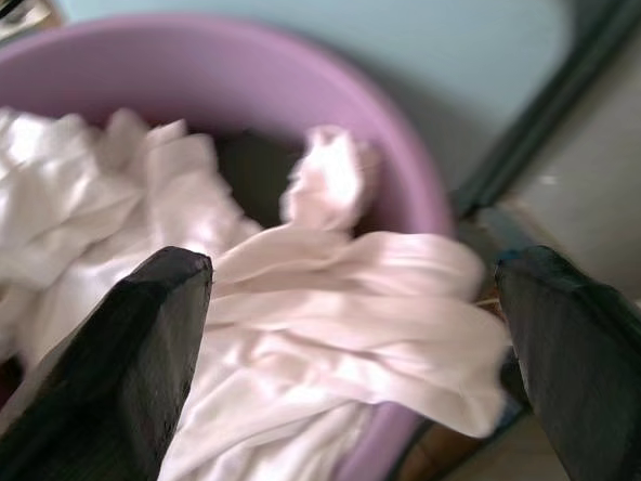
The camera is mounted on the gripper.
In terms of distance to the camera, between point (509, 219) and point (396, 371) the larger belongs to point (509, 219).
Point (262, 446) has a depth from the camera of 20.3 cm.
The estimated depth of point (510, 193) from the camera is 88.6 cm.
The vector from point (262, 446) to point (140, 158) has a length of 20.2 cm.
